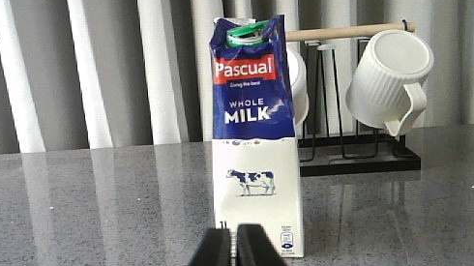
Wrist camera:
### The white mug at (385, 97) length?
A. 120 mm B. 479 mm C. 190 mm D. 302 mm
A

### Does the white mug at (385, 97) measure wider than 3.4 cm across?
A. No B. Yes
B

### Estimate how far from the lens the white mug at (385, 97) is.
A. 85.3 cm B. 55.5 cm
B

